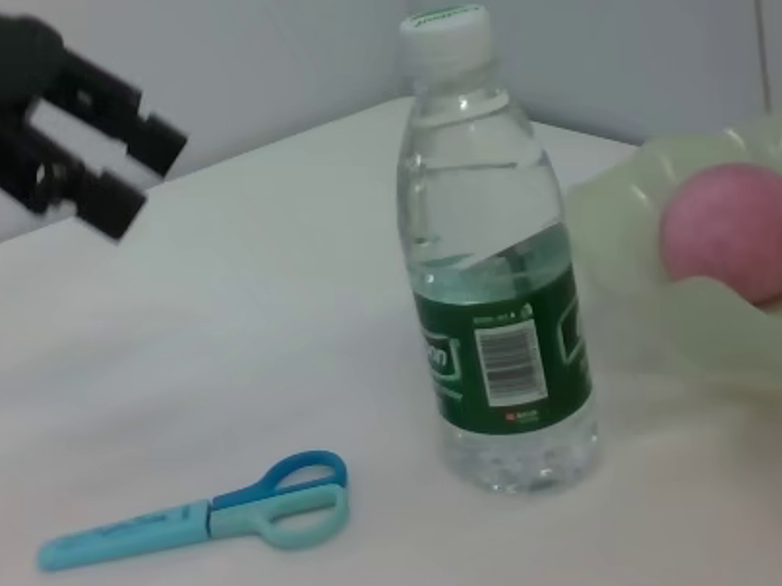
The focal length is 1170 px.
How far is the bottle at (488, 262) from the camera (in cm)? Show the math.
True span ≈ 18.0 cm
Edge pixels: (445, 8), (527, 491)
Span in the image = √((527 − 445)² + (491 − 8)²) = 490 px
Distance from the camera = focal length × true span ÷ span in the image = 1170 × 18.0 ÷ 490 = 43.0 cm
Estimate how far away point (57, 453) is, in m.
0.541
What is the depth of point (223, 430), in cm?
52.6
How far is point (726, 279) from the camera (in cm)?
50.5
